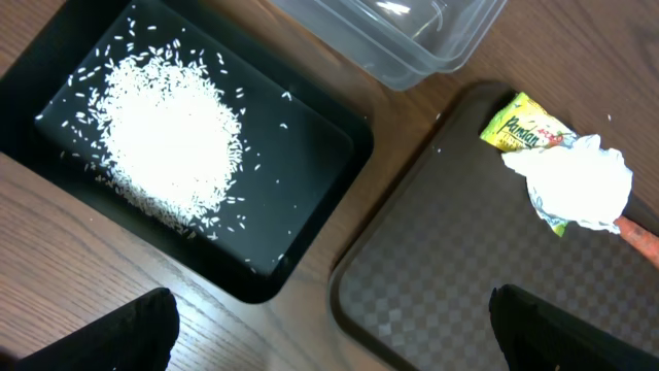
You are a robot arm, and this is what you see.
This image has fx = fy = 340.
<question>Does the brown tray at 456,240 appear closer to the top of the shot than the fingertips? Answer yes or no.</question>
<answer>yes</answer>
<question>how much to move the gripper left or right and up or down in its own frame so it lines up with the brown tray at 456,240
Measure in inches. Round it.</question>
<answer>5 in to the right and 5 in down</answer>
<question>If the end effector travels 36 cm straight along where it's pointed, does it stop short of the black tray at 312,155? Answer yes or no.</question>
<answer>no</answer>
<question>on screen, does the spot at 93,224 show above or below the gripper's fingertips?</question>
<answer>above</answer>
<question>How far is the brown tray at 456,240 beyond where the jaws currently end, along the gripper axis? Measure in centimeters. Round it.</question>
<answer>21 cm</answer>
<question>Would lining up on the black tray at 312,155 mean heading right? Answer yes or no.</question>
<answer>no</answer>
